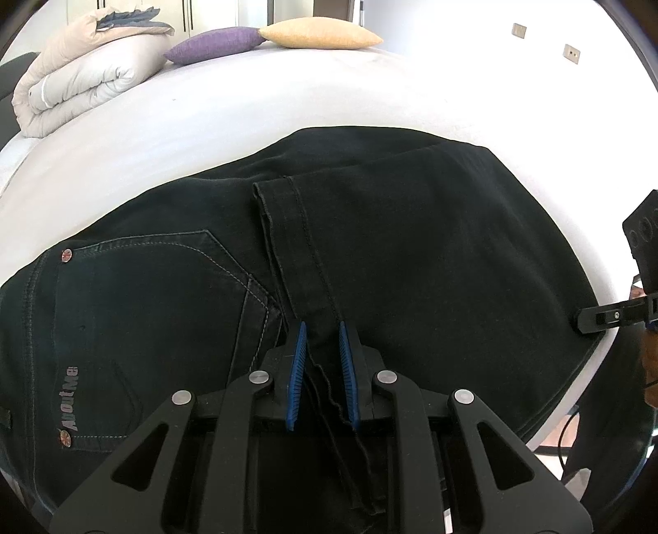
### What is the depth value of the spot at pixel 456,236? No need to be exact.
18 cm.

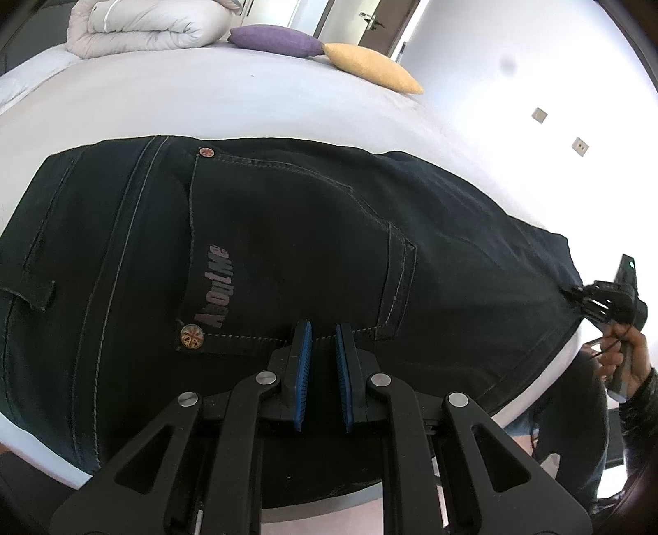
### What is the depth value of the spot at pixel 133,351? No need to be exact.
9 cm.

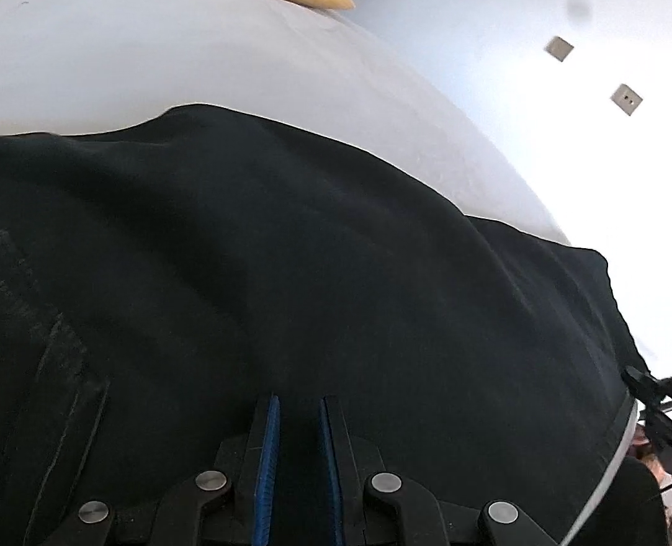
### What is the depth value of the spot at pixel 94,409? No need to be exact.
9 cm.

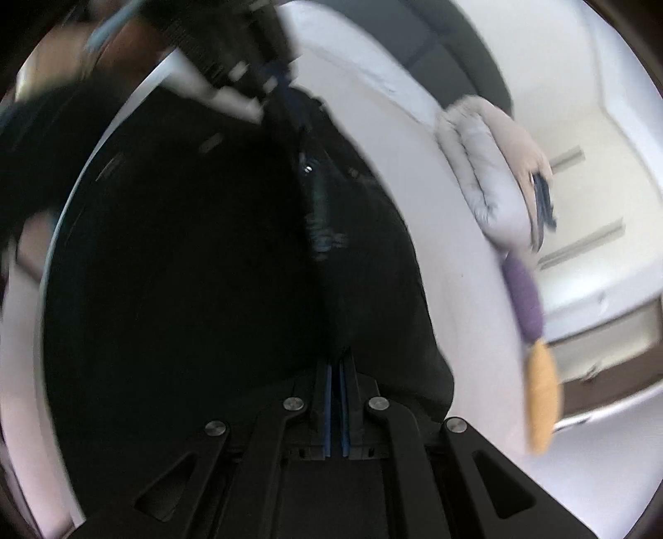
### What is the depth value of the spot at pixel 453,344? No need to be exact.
35 cm.

